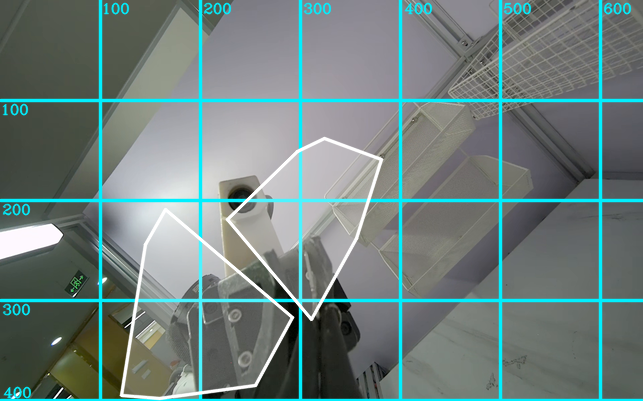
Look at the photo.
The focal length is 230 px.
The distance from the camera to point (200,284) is 8.8 inches.
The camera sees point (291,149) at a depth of 24.0 inches.
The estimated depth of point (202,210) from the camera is 25.4 inches.
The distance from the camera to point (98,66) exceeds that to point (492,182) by 20.0 inches.
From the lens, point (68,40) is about 41.5 inches away.
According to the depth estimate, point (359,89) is 23.0 inches from the camera.
